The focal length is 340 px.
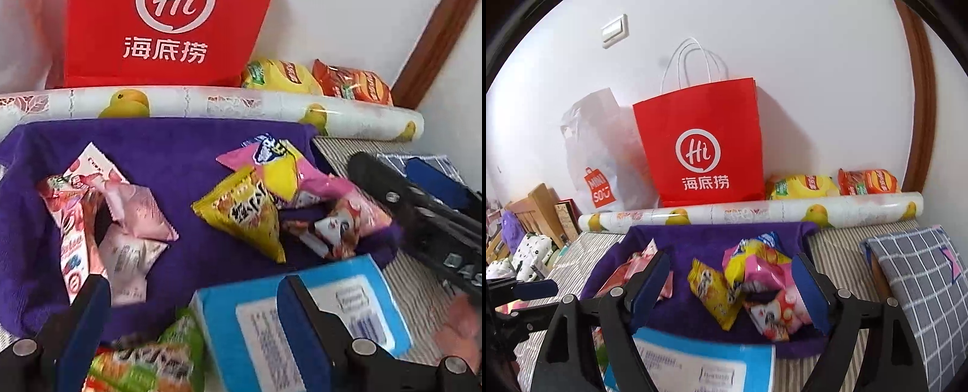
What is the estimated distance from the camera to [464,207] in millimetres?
197

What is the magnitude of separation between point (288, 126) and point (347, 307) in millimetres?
251

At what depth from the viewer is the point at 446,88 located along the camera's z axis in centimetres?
61.8

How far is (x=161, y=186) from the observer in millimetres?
318

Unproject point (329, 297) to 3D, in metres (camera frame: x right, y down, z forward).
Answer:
(0.063, 0.070, 0.222)

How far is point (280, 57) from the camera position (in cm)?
54.6

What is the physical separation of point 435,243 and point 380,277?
0.437ft

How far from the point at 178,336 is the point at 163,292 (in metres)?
0.064

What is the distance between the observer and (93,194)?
0.243 metres

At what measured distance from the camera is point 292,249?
12.36 inches

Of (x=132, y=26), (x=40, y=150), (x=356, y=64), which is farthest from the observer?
(x=356, y=64)

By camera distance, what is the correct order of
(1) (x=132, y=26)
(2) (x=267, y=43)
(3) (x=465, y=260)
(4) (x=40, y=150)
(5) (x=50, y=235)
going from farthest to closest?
(2) (x=267, y=43)
(1) (x=132, y=26)
(4) (x=40, y=150)
(5) (x=50, y=235)
(3) (x=465, y=260)

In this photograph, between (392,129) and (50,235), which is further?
(392,129)

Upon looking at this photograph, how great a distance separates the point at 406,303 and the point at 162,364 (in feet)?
0.917

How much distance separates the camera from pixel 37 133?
0.273 m

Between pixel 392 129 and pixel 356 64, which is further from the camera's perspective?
pixel 356 64

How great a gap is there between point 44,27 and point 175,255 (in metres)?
0.303

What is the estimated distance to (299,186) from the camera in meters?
0.303

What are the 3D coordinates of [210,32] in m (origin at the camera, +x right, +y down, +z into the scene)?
(-0.030, -0.185, 0.347)

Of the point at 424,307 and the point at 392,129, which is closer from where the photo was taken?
the point at 424,307

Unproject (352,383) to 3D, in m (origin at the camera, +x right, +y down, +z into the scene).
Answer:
(0.029, 0.045, 0.069)

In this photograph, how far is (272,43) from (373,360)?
1.758ft

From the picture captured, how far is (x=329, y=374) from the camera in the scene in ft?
0.232
